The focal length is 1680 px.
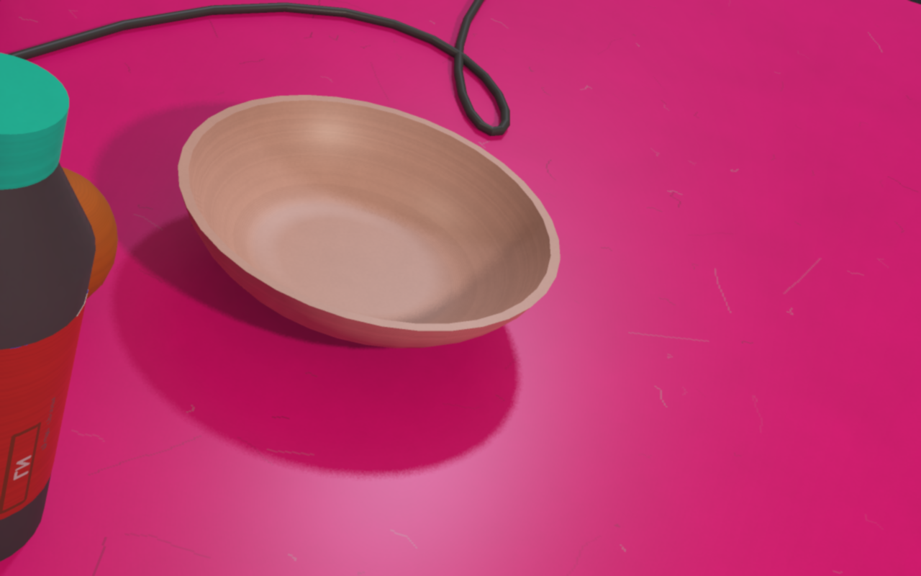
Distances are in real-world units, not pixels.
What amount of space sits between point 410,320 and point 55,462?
12.2cm

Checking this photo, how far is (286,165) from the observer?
52.7 cm

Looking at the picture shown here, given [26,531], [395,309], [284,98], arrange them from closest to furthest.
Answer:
[26,531] → [395,309] → [284,98]

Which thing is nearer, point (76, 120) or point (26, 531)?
point (26, 531)

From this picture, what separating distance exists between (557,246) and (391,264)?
51 mm

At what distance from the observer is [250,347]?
1.539ft

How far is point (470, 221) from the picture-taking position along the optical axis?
1.741ft

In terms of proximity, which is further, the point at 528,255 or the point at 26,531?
the point at 528,255

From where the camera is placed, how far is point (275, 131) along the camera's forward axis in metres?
0.526

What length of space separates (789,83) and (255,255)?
0.982 feet

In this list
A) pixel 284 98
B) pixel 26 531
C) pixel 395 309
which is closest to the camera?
pixel 26 531

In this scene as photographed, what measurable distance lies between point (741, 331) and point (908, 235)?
0.119m

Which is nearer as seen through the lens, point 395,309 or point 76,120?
point 395,309

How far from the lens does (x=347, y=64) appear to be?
0.612m

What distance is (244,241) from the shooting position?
498 mm

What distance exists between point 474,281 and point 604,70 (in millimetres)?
182

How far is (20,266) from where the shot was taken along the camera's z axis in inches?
13.14

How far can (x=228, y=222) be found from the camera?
0.498 metres

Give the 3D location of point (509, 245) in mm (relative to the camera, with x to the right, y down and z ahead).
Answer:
(15, -13, 519)

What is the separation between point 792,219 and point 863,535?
0.165 meters

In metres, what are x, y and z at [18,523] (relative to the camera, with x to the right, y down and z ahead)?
(-0.100, 0.053, 0.380)

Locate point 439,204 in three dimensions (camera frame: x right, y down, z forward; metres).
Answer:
(-0.007, -0.026, 0.536)

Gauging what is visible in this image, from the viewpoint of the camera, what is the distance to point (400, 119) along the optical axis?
539mm
